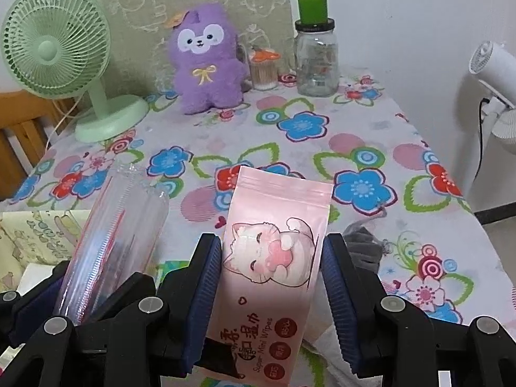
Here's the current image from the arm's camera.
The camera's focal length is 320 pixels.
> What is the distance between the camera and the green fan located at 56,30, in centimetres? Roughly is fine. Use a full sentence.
In this image, the depth of the green fan located at 56,30 is roughly 41cm.
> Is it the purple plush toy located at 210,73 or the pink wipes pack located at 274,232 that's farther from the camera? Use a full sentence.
Of the purple plush toy located at 210,73 and the pink wipes pack located at 274,232, the more distant from the viewpoint is the purple plush toy.
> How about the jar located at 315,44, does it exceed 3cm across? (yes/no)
yes
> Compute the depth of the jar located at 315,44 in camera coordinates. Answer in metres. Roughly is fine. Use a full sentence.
In camera coordinates, the jar located at 315,44 has a depth of 0.55m.
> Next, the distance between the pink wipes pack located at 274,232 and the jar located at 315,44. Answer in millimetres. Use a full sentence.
The actual distance between the pink wipes pack located at 274,232 and the jar located at 315,44 is close to 493mm.
